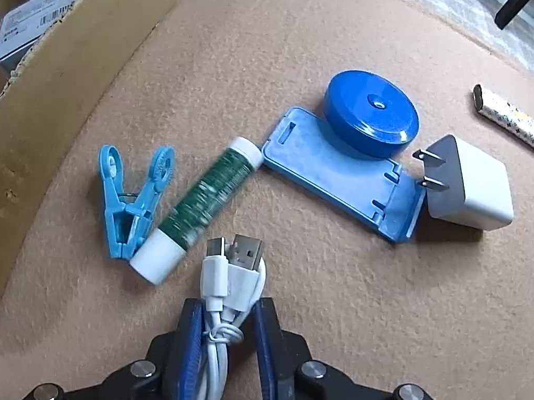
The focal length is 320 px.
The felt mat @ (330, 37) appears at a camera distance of 17 centimetres.
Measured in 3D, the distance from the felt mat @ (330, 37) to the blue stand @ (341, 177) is 10 centimetres.
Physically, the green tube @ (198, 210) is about 7 centimetres in length.
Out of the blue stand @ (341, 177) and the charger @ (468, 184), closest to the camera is the charger.
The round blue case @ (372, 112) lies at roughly 13 centimetres from the camera.
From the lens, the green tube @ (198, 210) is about 13 centimetres away.
